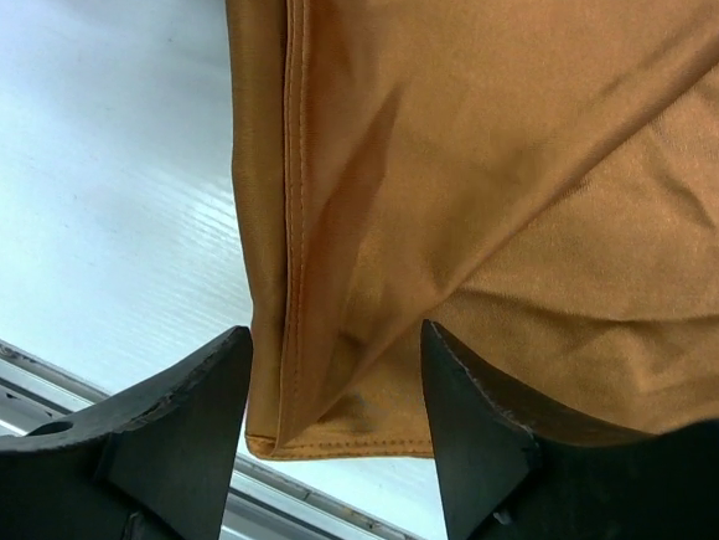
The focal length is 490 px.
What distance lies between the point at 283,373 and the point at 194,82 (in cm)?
11.4

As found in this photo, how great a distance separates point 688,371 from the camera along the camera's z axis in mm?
182

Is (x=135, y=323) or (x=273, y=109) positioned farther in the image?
(x=135, y=323)

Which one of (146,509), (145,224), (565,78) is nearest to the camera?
(146,509)

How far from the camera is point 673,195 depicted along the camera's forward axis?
168 millimetres

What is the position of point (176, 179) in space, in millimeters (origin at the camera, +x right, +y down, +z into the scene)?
(-71, -35, 190)

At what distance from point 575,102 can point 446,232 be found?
0.061m

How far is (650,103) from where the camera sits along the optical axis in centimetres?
16.2

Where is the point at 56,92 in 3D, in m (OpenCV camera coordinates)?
(-0.118, -0.069, 0.187)

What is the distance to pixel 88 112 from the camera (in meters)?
0.188

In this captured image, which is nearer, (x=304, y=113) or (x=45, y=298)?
(x=304, y=113)

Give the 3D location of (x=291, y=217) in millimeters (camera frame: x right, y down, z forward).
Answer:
(-24, -18, 172)

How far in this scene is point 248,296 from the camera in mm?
199

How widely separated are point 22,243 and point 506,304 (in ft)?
0.662

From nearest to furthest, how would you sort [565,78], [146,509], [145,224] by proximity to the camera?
1. [146,509]
2. [565,78]
3. [145,224]

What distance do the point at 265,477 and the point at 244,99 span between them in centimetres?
16.0

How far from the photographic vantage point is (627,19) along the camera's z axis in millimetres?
156

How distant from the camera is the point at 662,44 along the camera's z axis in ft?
0.516

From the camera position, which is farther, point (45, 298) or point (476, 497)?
point (45, 298)

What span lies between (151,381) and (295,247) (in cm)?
8.5

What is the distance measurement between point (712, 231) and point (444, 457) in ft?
0.426

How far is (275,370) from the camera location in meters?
0.191

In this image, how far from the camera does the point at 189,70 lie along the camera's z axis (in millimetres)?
179
